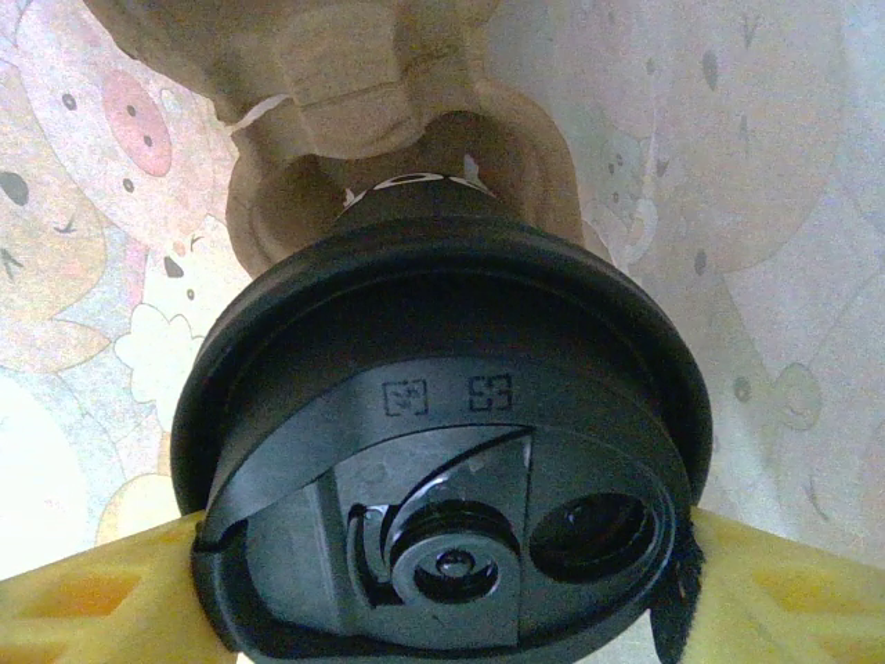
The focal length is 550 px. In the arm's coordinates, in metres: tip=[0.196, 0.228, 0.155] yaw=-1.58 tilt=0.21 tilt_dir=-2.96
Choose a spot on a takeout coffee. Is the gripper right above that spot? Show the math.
Takeout coffee: at (443, 457)
Where the gripper would land: (444, 538)
Offset right in the image ≈ 0.000 m
Offset up in the image ≈ 0.028 m
Image right, in the arm's axes = (cos(yaw), sin(yaw)) = (cos(-1.58), sin(-1.58)) = (-0.009, -1.000)
Image up, in the arm's axes = (-sin(yaw), cos(yaw)) = (1.000, -0.009)
Move = offset right * image right + offset up * image up = 0.000 * (-0.009, -1.000) + 0.028 * (1.000, -0.009) = (0.028, 0.000) m
Target = tip + move = (0.196, 0.228) + (0.028, 0.000) = (0.224, 0.228) m
Length of the move = sqrt(0.028^2 + 0.000^2) = 0.028 m
Lined up (within 0.02 m)? 0.028 >= 0.02, so no
